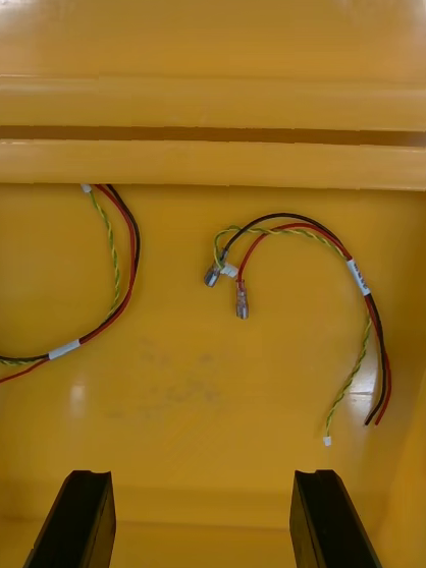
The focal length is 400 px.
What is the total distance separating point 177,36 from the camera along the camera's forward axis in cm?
18.1

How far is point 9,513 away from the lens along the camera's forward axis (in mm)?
304

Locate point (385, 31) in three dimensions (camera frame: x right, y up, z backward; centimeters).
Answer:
(7.8, 11.4, -18.1)

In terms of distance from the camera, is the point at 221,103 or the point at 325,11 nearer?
the point at 221,103

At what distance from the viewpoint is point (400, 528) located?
0.281 metres

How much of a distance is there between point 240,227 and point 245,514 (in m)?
0.223

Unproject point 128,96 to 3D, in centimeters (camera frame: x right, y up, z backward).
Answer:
(-2.8, 6.2, -13.3)

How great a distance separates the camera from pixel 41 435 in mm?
273

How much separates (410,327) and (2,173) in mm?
225

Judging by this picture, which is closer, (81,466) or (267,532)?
(81,466)

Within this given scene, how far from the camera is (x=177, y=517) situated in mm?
303

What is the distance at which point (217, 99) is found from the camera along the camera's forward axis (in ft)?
0.437

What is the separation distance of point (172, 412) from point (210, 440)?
0.112 feet

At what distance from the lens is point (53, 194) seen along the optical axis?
209 millimetres

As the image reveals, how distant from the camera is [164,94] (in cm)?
13.3

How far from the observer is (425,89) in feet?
0.437

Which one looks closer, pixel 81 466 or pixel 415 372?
pixel 415 372

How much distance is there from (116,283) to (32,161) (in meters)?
0.097

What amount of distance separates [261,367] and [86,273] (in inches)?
4.71

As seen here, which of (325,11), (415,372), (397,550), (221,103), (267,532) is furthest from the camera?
(267,532)

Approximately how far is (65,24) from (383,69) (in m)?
0.147

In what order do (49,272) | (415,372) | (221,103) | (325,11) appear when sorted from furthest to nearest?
(415,372) → (49,272) → (325,11) → (221,103)

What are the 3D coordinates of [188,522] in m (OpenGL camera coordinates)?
(-0.019, -0.184, -0.306)
